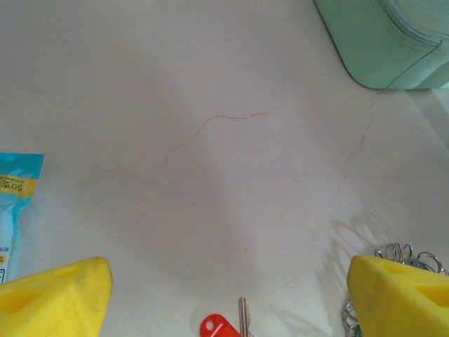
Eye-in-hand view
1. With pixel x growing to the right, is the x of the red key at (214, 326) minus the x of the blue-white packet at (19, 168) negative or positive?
positive
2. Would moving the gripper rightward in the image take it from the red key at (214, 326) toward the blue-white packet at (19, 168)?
no
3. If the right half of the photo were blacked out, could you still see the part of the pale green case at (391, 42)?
no
